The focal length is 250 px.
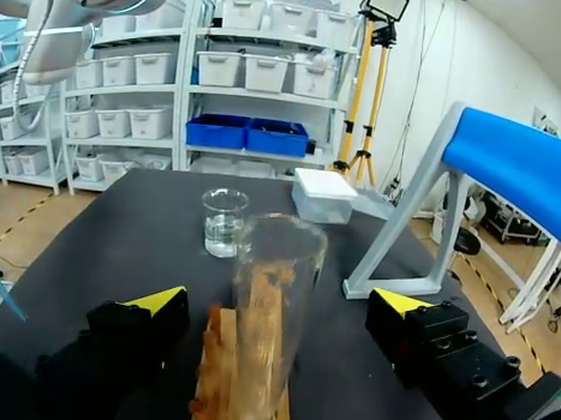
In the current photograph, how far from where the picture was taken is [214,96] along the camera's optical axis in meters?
2.031

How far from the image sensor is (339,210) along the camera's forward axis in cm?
48.1

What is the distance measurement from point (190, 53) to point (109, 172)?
1144 millimetres

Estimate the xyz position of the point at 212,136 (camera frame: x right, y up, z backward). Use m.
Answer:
(-0.461, 0.495, -1.613)

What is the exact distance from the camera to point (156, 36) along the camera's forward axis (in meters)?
1.326

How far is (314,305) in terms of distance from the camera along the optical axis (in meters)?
0.301

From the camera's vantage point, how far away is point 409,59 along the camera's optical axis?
6.230 ft

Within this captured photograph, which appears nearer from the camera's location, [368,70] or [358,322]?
[358,322]

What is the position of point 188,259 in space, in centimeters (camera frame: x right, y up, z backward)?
(-13.2, -7.2, -34.0)

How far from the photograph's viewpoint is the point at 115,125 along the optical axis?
157.0cm

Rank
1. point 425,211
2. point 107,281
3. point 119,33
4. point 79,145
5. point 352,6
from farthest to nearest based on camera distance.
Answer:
point 425,211 > point 79,145 > point 352,6 > point 119,33 > point 107,281

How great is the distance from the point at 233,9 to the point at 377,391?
186.8 cm

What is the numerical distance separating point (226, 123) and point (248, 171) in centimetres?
48.2

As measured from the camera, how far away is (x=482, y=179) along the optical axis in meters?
0.171

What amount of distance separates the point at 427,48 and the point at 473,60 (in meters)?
0.746

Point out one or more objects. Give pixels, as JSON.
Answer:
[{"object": "test tube", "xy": [278, 319]}]

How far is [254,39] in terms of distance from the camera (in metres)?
1.497

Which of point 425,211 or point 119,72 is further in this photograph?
point 425,211
